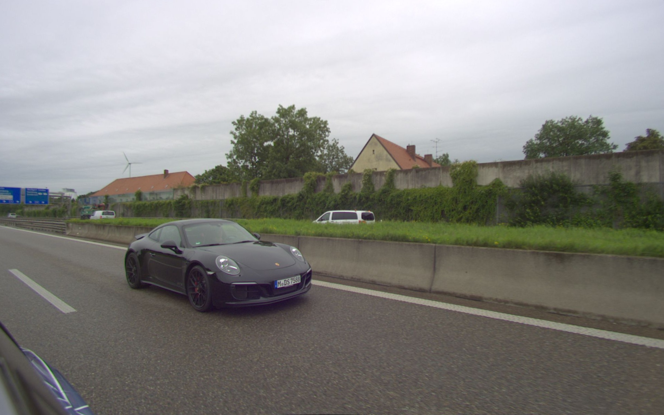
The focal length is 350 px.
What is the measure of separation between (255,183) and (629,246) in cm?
4436

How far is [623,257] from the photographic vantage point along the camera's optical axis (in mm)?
4501

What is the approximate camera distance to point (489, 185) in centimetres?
2932

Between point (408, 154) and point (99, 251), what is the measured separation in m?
46.0

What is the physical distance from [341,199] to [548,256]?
3252 centimetres

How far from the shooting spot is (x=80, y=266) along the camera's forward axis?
9597 mm

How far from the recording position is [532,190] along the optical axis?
1059 inches

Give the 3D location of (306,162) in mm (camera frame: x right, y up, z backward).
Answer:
(-2689, 5787, -46366)

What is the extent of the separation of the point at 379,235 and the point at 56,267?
8.63 m

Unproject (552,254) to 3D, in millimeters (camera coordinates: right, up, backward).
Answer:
(3251, -673, -4970)

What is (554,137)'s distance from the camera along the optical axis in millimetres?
61701

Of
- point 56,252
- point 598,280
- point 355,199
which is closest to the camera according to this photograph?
point 598,280

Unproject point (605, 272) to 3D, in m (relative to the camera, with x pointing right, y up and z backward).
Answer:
(3.66, -0.85, -4.53)

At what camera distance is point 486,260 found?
5523mm

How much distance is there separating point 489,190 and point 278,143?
1158 inches

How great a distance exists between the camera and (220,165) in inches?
2834

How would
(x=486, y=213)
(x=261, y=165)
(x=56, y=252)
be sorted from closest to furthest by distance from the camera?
(x=56, y=252) < (x=486, y=213) < (x=261, y=165)

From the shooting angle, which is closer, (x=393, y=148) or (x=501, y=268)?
(x=501, y=268)

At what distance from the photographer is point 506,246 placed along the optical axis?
18.2 feet

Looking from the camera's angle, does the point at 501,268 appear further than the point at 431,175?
No

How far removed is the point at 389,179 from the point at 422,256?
29400mm

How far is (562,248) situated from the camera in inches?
199

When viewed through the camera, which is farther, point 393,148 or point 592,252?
point 393,148
